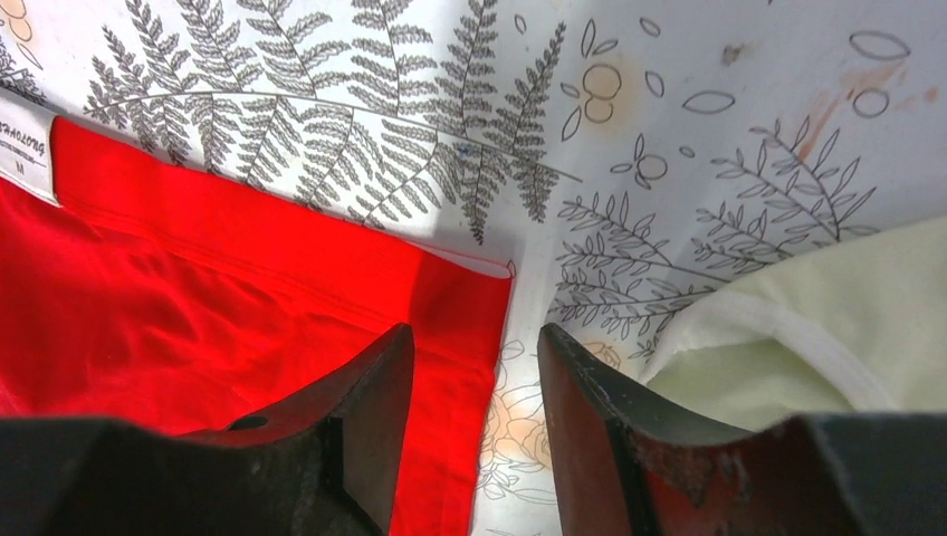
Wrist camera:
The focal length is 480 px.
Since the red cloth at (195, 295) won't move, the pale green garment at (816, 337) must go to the left in the image to meet it.
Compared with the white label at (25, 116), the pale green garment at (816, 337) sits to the right in the photo.
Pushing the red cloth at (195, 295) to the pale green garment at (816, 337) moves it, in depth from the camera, closer
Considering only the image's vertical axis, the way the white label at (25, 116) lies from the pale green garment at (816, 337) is up.
